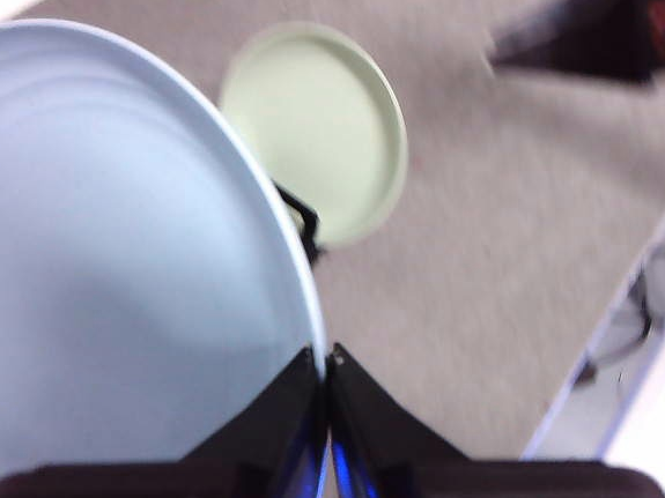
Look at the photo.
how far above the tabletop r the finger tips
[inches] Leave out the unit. 13.4
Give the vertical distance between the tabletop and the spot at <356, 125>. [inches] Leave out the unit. 4.6
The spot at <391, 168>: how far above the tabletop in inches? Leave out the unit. 4.5
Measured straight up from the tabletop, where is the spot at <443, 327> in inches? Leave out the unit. 0.0
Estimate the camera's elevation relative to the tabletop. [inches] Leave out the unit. 18.5
